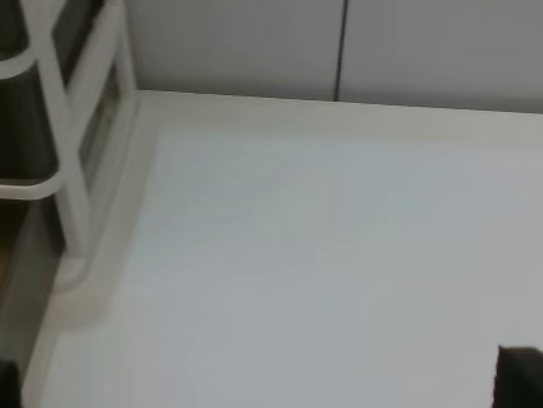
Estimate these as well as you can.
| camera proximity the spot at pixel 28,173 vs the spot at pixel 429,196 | The spot at pixel 28,173. |
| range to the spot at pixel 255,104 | 69cm. |
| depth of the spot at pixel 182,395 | 10cm. |
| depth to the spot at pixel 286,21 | 65cm. |
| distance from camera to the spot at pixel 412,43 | 66cm. |
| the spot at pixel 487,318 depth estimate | 54cm. |
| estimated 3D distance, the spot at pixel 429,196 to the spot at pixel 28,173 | 31cm. |
